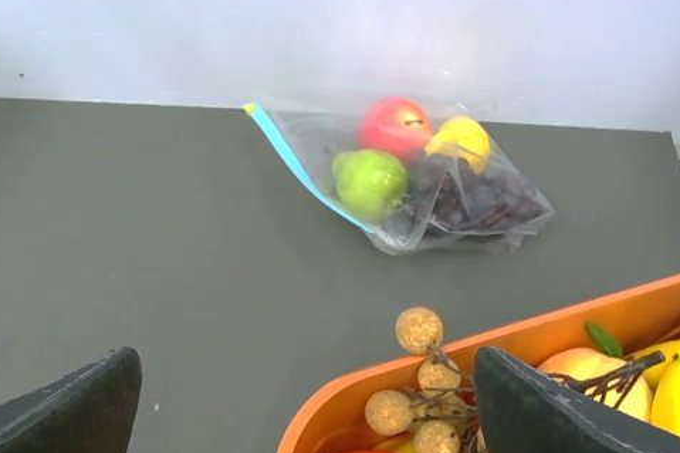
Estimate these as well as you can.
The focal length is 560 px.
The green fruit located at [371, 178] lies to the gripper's right.
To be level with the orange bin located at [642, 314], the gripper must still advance 0.135 m.
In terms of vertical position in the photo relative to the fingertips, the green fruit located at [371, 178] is further up.
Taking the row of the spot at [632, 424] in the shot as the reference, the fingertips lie above it.
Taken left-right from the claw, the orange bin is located 0.215 m to the right.
